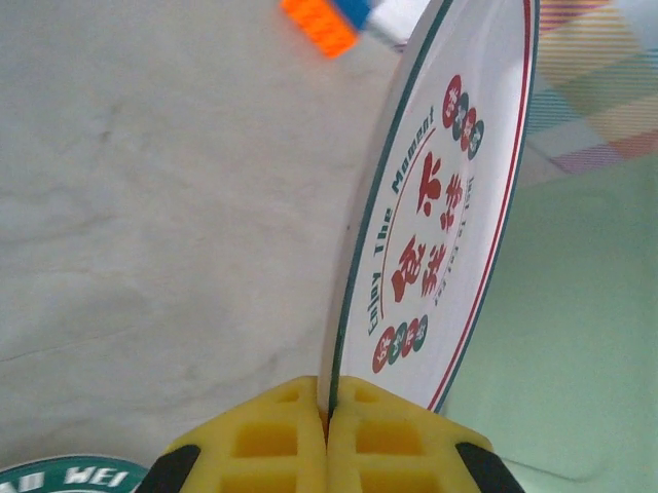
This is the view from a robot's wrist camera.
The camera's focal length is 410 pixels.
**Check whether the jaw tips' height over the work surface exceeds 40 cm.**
no

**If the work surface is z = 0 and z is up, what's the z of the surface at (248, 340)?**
0.0 cm

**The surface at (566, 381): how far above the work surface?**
12.1 cm

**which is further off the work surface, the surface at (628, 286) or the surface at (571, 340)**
the surface at (628, 286)

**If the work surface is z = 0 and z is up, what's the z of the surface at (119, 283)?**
0.0 cm

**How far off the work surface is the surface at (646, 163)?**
17.3 cm

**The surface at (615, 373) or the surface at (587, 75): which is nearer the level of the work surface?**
the surface at (587, 75)

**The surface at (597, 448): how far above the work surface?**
14.7 cm

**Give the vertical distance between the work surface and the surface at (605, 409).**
15.1 cm

